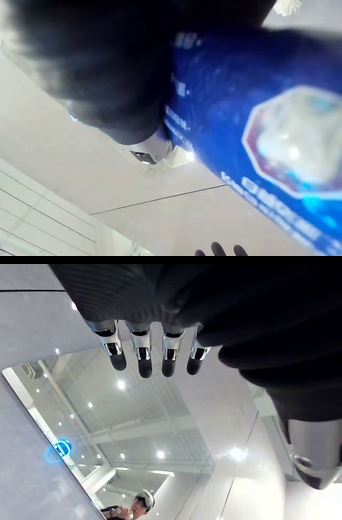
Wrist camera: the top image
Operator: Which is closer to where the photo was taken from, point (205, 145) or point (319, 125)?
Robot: Point (319, 125)
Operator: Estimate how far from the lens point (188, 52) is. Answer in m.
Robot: Approx. 0.062 m
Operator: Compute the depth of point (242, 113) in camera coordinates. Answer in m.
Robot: Approx. 0.055 m
